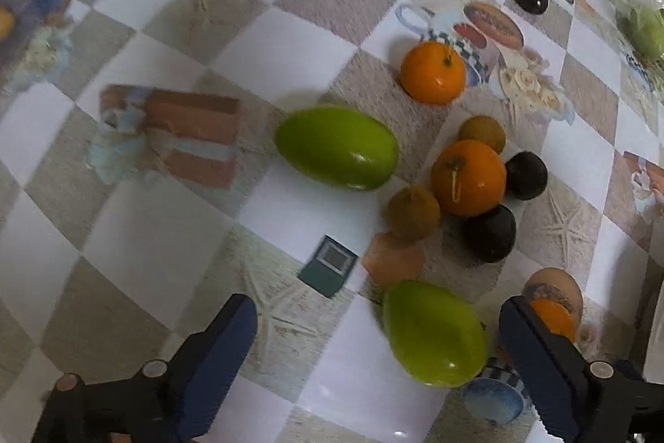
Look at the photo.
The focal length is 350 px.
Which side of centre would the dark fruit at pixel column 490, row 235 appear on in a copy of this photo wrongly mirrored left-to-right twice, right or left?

right

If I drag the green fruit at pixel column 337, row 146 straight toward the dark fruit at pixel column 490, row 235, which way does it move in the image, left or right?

right

